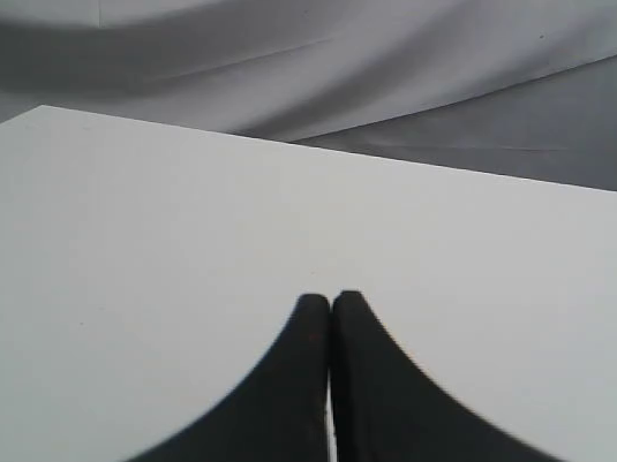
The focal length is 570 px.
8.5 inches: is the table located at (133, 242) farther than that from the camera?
yes

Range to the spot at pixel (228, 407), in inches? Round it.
3

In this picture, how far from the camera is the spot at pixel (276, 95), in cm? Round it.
116

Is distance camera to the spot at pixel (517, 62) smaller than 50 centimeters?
no

